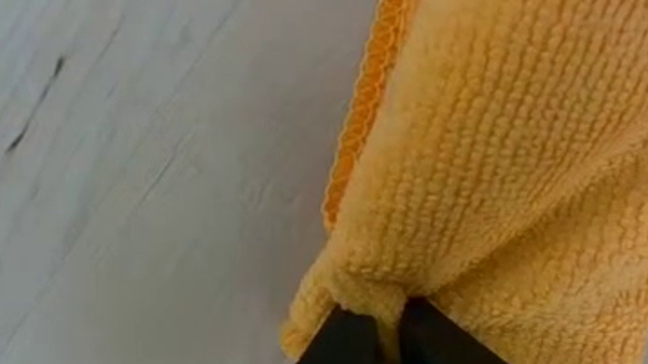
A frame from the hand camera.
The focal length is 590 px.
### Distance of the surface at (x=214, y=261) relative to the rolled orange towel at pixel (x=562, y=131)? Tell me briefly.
About 7 cm apart.

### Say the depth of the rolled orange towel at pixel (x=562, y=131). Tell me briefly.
Approximately 10 cm.

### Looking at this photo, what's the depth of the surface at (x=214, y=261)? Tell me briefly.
Around 11 cm.

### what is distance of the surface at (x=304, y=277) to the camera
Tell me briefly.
Maybe 11 cm.

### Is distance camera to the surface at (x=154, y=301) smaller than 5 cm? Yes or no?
No.

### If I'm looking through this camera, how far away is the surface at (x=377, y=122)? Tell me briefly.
Close to 10 cm.

